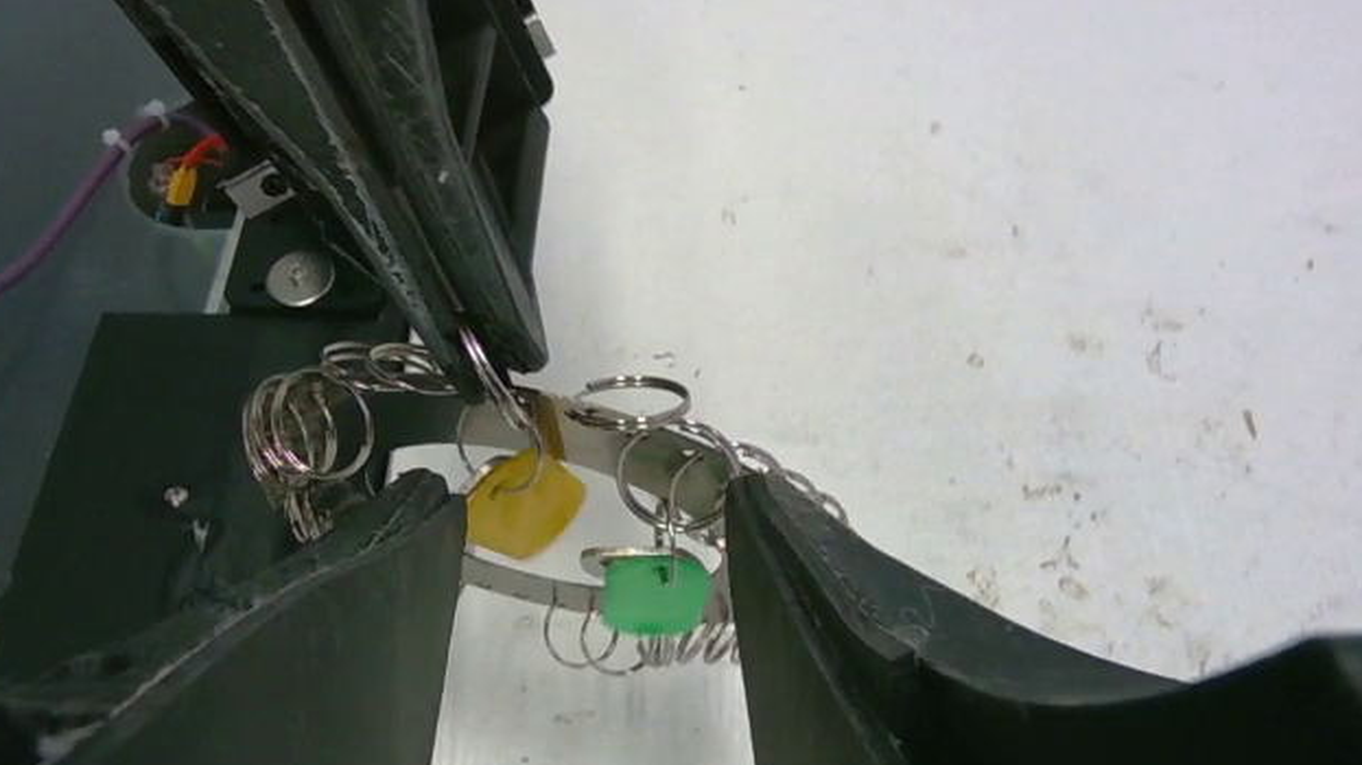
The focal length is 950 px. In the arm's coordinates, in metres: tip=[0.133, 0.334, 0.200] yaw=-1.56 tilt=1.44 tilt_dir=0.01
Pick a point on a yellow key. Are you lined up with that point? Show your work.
Yellow key: at (523, 508)
Where the gripper would land if lowered straight down: (613, 753)
Gap right in the image ~ -0.012 m
Gap up in the image ~ 0.005 m
Image right, in the arm's axes = (cos(yaw), sin(yaw)) = (cos(-1.56), sin(-1.56)) = (0.011, -1.000)
Image up, in the arm's axes = (-sin(yaw), cos(yaw)) = (1.000, 0.011)
Move = gap right * image right + gap up * image up = -0.012 * (0.011, -1.000) + 0.005 * (1.000, 0.011) = (0.005, 0.012) m
New position = tip + move = (0.133, 0.334) + (0.005, 0.012) = (0.138, 0.346) m
Length of the move = sqrt(0.005**2 + 0.012**2) = 0.013 m
Lined up (within 0.02 m)? 0.013 < 0.02, so yes
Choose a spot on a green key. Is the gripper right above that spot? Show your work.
Green key: at (659, 586)
Where the gripper would land if lowered straight down: (613, 753)
Gap right in the image ~ 0.011 m
Gap up in the image ~ -0.007 m (measured parallel to the ground, though from here the point appears above the landing spot)
Image right, in the arm's axes = (cos(yaw), sin(yaw)) = (cos(-1.56), sin(-1.56)) = (0.011, -1.000)
Image up, in the arm's axes = (-sin(yaw), cos(yaw)) = (1.000, 0.011)
Move = gap right * image right + gap up * image up = 0.011 * (0.011, -1.000) + (-0.007) * (1.000, 0.011) = (-0.007, -0.011) m
New position = tip + move = (0.133, 0.334) + (-0.007, -0.011) = (0.126, 0.323) m
Length of the move = sqrt((-0.007)**2 + (-0.011)**2) = 0.013 m
Lined up (within 0.02 m)? 0.013 < 0.02, so yes
